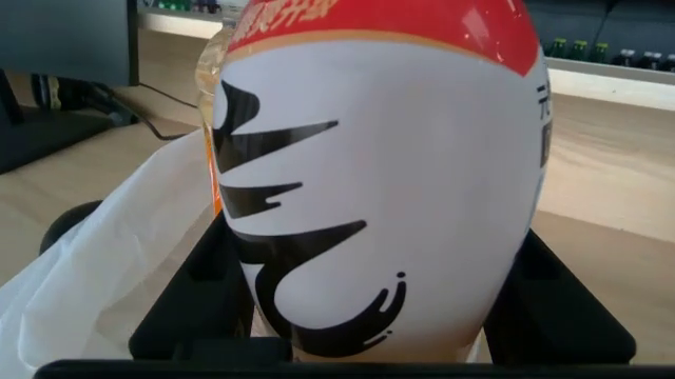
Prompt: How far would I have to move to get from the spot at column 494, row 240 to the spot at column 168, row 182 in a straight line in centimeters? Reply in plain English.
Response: Roughly 22.5 centimetres.

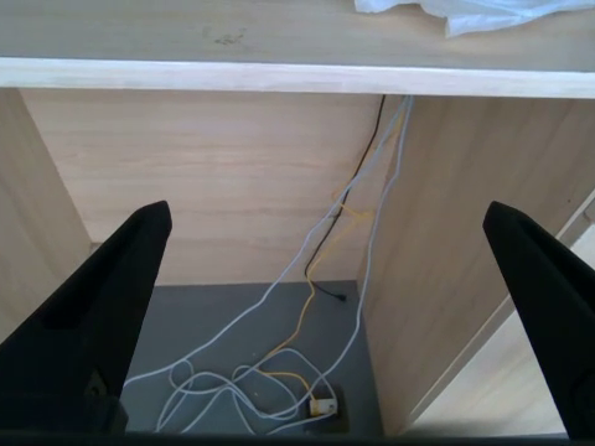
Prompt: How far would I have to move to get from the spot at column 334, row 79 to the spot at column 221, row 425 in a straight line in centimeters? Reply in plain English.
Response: Roughly 96.8 centimetres.

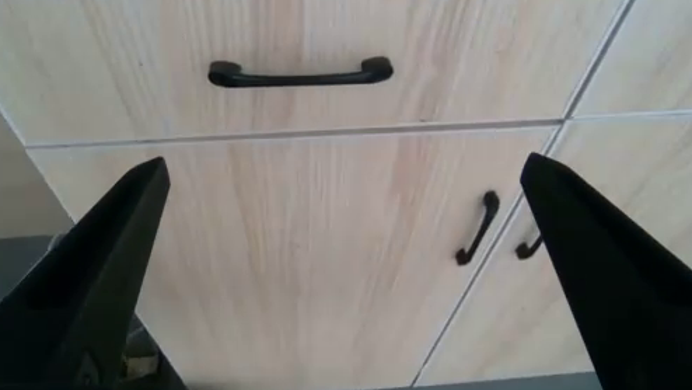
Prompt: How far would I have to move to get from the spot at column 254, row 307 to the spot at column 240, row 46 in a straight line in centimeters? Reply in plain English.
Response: Roughly 49.1 centimetres.

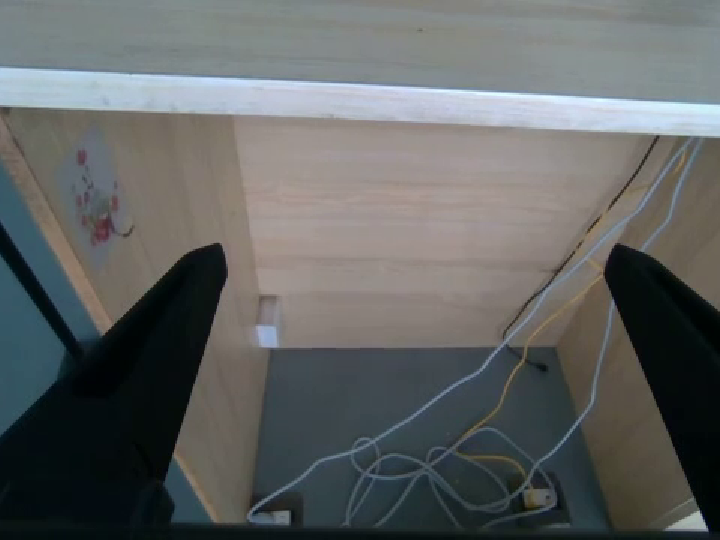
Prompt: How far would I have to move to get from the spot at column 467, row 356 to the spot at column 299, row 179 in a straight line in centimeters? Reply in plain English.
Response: Roughly 61.9 centimetres.

